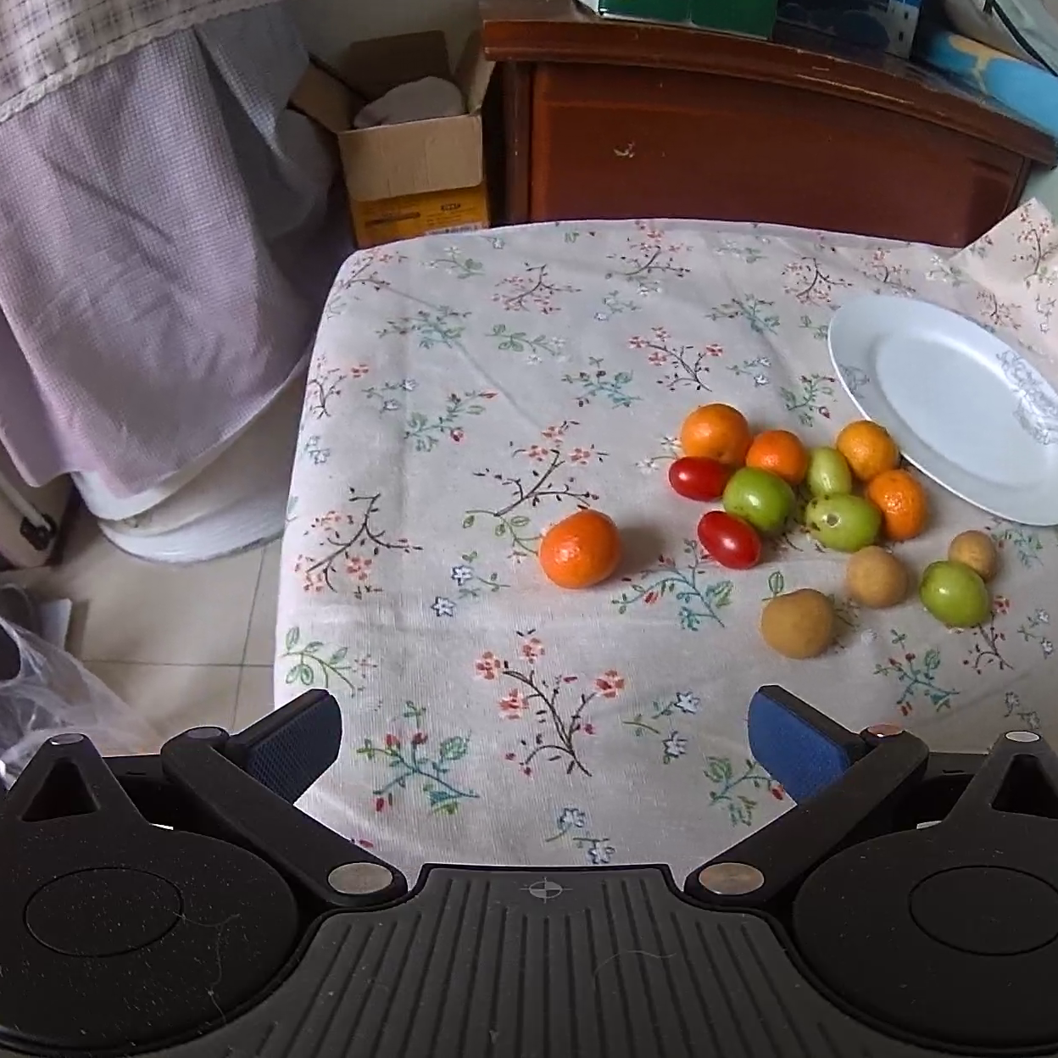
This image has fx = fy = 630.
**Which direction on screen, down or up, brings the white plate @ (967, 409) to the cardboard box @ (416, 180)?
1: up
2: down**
1

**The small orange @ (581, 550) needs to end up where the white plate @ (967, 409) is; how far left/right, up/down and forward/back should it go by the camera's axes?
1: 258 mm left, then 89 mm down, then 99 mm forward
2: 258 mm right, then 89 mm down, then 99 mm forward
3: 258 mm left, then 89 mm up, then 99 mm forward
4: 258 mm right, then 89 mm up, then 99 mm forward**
4

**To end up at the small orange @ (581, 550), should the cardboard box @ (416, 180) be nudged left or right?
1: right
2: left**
1

